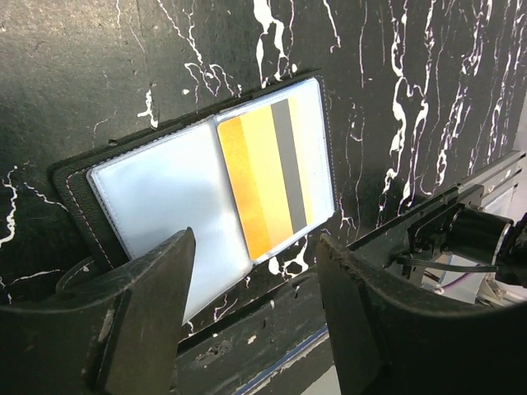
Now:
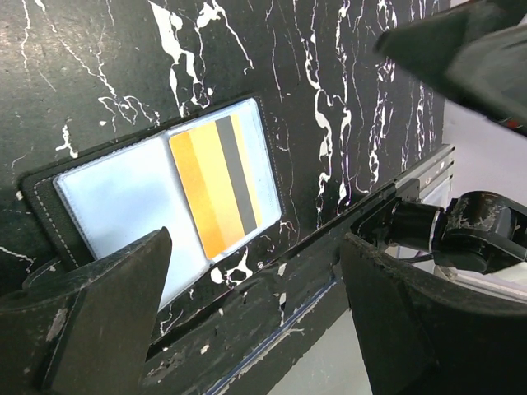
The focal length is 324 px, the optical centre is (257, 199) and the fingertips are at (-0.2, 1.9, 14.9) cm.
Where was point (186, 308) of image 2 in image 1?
[241, 296]
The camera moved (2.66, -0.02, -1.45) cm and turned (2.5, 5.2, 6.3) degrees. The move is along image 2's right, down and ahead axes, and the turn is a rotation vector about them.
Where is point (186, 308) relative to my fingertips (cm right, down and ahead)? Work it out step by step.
Match in image 1: (241, 296)
Lens distortion: small
Without the rotation = (241, 296) rotated by (-2.5, -5.2, -6.3) degrees = (223, 315)
Parallax in x = 223 - 186 = 37 px
Pixels from centre = 223 - 257 = -34 px
Depth = (focal length * move right - pixels from centre * move ahead) / parallax = (324 * 2.66 - (-34) * (-1.45)) / 37 = (861.84 - 49.3) / 37 = 812.54 / 37 = 22.0 cm
Right of the camera = (x - centre x) * depth / focal length = (186 - 257) * 22.0 / 324 = -4.8 cm
Down from the camera = (y - centre y) * depth / focal length = (308 - 199) * 22.0 / 324 = 7.4 cm
Offset = (right, down, depth) - fingertips = (-4.8, 7.4, 22.0) - (-0.2, 1.9, 14.9) = (-4.6, 5.5, 7.1) cm
Would closing now pinch that exact spot? no
